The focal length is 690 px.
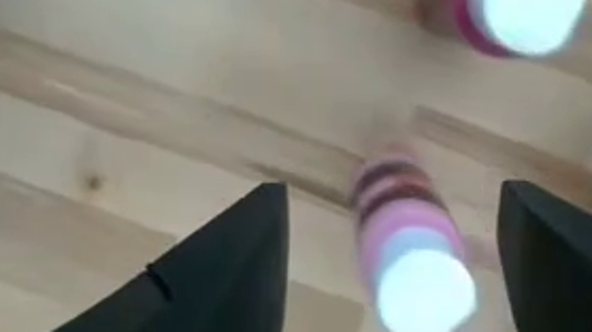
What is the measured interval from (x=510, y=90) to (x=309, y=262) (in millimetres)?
108

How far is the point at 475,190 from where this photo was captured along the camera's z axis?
28.3 cm

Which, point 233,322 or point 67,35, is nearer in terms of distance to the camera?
point 233,322

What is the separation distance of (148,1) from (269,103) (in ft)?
0.203

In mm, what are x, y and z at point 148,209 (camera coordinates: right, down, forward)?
(-60, 17, 292)

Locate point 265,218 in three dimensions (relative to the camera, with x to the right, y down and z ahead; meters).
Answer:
(-0.004, 0.007, 0.093)

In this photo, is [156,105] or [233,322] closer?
[233,322]

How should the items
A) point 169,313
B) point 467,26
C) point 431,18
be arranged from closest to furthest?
1. point 169,313
2. point 467,26
3. point 431,18

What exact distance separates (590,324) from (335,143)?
0.680 ft

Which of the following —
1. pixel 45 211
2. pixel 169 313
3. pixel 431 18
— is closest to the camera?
pixel 169 313

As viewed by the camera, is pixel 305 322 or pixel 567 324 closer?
pixel 567 324

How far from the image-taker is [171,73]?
0.911 feet

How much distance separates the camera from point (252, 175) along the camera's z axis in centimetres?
28.6

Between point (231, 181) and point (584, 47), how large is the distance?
0.152 meters

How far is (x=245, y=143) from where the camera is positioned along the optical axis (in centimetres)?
28.3

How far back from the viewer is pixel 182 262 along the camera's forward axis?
0.080 meters

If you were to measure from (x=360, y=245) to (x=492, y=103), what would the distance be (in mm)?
94

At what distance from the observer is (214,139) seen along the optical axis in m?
0.283

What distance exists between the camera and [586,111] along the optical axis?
27.3 centimetres

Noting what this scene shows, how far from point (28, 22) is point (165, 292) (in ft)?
0.763

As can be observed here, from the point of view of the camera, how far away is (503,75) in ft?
0.890

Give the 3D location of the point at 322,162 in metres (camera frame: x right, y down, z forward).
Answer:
(0.011, -0.002, 0.283)

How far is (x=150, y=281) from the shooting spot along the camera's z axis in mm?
76
